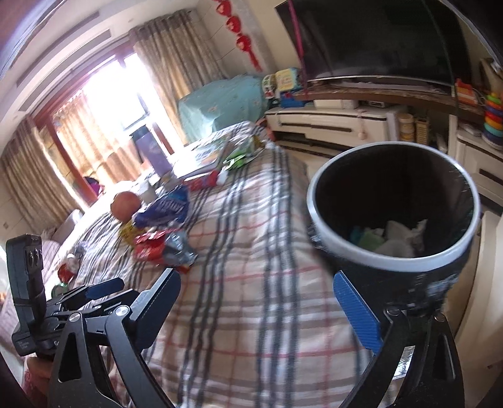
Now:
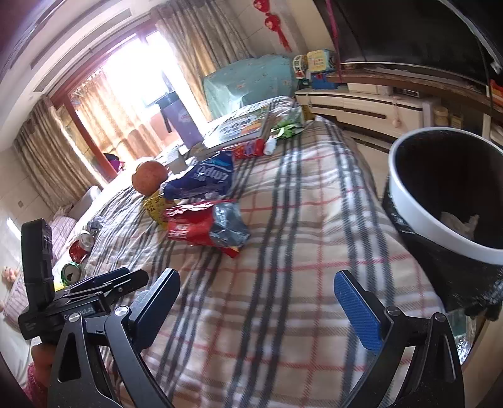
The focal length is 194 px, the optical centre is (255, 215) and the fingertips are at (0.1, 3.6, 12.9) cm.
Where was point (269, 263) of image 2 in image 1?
[209, 276]
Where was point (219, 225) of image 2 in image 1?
[176, 248]
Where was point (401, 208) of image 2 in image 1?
[316, 227]
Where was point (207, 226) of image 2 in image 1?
[160, 250]
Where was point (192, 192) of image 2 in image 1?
[157, 221]
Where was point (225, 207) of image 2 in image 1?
[180, 234]
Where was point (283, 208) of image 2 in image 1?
[224, 233]
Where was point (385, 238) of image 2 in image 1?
[295, 254]
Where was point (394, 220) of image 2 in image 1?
[311, 238]
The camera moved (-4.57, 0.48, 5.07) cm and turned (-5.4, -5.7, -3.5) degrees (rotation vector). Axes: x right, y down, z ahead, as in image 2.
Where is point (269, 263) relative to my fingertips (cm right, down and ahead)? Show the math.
Same point in image 1: (209, 276)
Lens distortion: too large to triangulate
Depth by eye ≈ 16.1 cm
Right of the camera = (x - centre x) · depth / focal length = (269 - 255) · 16.1 / 194 = 1.2 cm
Down from the camera = (y - centre y) · depth / focal length = (263 - 215) · 16.1 / 194 = 4.0 cm
Offset = (right, down, depth) - fingertips = (1.2, 4.0, 16.1) - (0.1, 3.6, 12.9) = (1.1, 0.4, 3.2) cm
Between the fingers? no
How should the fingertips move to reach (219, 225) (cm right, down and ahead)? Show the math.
Same point in image 1: (176, 248)
Lens distortion: too large to triangulate
Depth by eye ≈ 15.3 cm
Right of the camera = (x - centre x) · depth / focal length = (219 - 255) · 15.3 / 194 = -2.8 cm
Down from the camera = (y - centre y) · depth / focal length = (225 - 215) · 15.3 / 194 = 0.8 cm
Offset = (right, down, depth) - fingertips = (-2.8, 0.8, 15.3) - (0.1, 3.6, 12.9) = (-2.9, -2.8, 2.4) cm
Between the fingers? no
